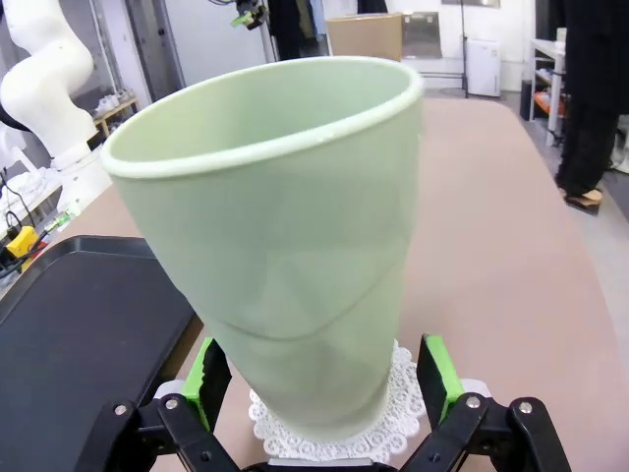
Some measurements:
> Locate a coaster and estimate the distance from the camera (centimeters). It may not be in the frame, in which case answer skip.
388,412, 16.8 cm
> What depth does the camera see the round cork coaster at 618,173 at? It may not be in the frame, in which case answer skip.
skip
